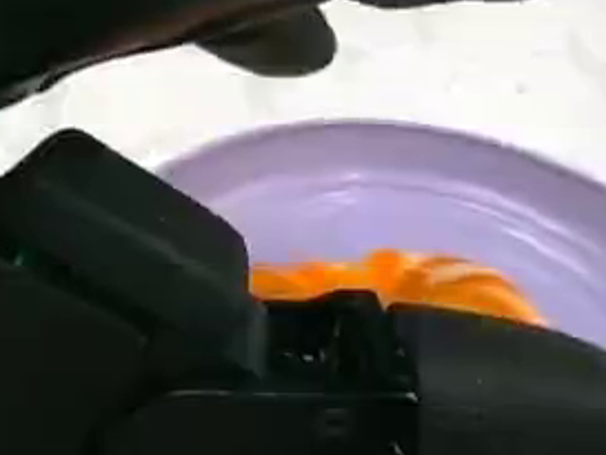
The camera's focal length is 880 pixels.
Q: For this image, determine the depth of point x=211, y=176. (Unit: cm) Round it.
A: 29
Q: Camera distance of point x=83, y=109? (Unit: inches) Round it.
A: 14
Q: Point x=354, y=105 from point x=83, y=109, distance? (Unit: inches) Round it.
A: 5
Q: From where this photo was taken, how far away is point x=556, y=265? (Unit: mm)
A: 295
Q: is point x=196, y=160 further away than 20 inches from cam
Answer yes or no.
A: No.
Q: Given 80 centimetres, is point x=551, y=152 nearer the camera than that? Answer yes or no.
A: Yes.
